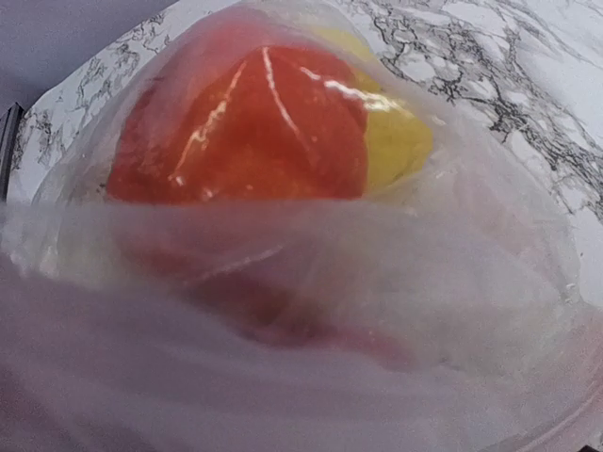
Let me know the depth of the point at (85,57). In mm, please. Approximately 346 mm.
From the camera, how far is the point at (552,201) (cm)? 13.1 cm, roughly.
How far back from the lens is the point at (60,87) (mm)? Estimated at 308 mm.
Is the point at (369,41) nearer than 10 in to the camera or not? Yes.
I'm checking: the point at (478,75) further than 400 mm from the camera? No.
